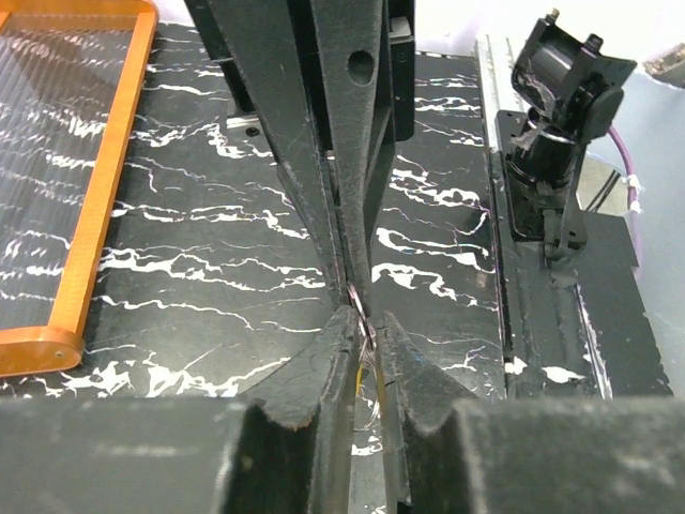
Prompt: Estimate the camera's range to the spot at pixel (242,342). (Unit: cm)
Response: 34.1cm

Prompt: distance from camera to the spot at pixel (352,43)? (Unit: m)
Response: 0.132m

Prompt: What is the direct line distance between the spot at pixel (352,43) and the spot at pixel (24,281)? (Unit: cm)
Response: 35.0cm

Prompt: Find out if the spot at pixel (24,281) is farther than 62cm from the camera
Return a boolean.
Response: false

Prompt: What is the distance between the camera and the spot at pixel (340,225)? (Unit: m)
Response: 0.150m

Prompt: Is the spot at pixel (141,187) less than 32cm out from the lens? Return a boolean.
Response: false

